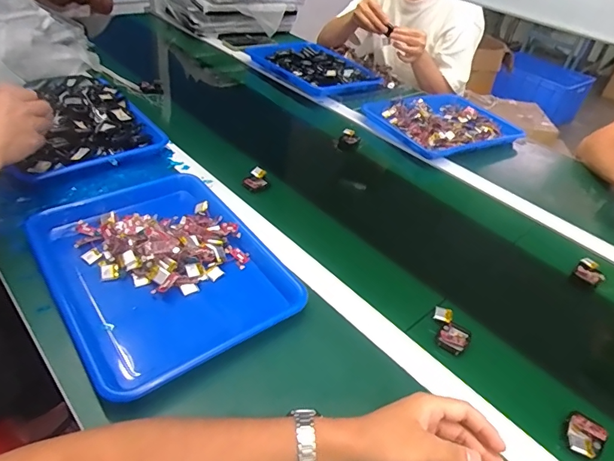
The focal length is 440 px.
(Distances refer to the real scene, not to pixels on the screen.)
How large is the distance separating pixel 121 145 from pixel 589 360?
44.67 inches

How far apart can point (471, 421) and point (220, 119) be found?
1.57m

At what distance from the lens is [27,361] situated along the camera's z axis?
601 mm

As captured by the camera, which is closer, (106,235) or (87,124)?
(106,235)

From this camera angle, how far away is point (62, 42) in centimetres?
98.2

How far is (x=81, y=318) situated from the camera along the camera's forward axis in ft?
1.67

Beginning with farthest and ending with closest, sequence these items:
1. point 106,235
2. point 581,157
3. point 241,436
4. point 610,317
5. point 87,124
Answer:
point 610,317, point 581,157, point 87,124, point 106,235, point 241,436

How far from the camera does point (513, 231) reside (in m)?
0.90

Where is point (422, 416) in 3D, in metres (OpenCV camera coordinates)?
(0.101, 0.163, 0.380)

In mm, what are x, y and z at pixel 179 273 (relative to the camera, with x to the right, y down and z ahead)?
(-159, 53, 544)

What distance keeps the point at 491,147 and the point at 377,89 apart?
320mm

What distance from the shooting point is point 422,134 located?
921 mm

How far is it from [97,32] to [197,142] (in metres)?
0.55

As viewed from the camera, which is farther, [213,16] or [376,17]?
[213,16]

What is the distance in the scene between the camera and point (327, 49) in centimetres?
120.5

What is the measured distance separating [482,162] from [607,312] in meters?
0.47

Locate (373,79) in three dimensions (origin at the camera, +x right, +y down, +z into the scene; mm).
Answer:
(165, -376, 1090)

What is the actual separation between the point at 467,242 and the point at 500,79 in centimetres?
172.6

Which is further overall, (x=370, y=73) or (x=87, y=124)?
(x=370, y=73)

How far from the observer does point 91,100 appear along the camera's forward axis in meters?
0.83

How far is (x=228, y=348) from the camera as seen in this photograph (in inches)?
18.39

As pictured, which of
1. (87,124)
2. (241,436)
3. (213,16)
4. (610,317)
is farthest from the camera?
(213,16)

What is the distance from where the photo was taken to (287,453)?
360 mm
